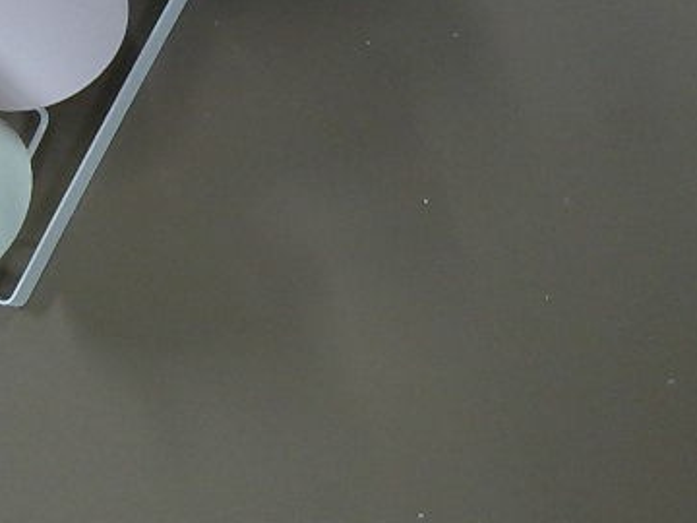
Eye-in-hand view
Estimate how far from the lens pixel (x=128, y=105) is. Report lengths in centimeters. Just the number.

41

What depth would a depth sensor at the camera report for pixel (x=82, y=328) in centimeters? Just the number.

40

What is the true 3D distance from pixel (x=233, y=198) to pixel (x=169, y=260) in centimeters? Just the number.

4

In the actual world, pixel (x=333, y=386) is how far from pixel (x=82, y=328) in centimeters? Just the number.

12

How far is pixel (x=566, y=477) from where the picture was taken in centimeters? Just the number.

38

